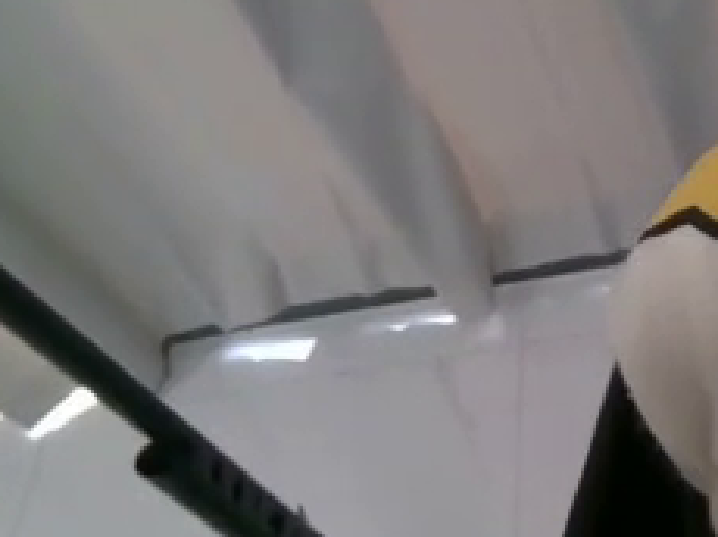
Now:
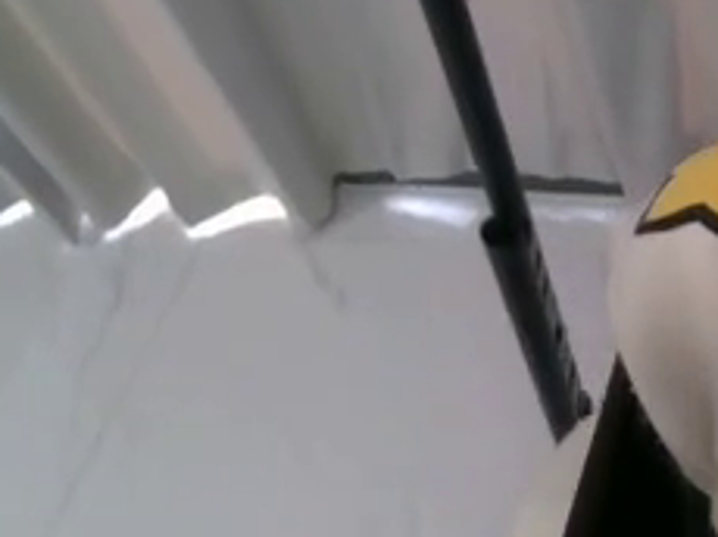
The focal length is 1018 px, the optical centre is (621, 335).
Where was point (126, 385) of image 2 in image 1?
out of view
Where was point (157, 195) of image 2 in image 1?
out of view
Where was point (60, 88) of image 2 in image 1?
out of view
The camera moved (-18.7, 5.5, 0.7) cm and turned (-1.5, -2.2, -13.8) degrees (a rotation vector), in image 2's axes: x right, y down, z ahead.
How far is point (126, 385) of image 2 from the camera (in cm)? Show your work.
Match in image 1: out of view, so can't triangulate
Depth ≈ 148.1 cm
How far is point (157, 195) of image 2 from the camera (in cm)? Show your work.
Match in image 1: out of view, so can't triangulate
Depth ≈ 165.1 cm
